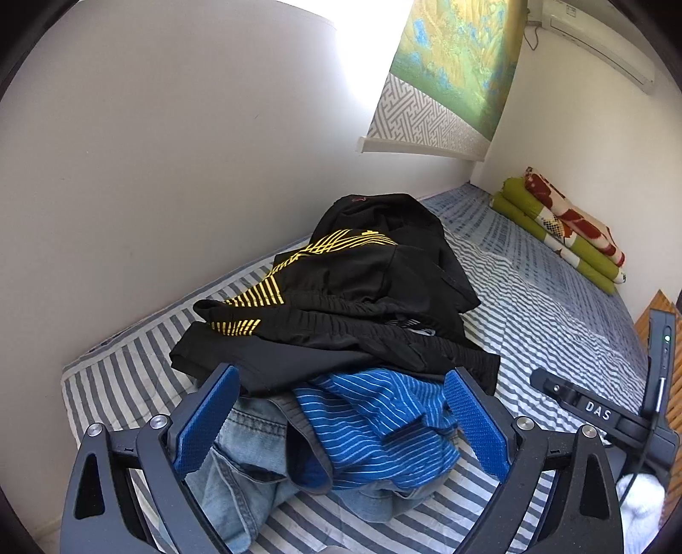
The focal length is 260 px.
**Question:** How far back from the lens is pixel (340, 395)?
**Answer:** 6.4 in

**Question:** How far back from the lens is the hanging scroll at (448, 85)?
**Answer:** 20.2 in

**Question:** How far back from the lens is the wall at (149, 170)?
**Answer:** 8.6 in

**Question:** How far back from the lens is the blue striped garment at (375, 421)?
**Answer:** 6.2 in

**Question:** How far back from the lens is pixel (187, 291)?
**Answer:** 14.3 in

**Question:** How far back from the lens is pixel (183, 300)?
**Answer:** 13.5 in

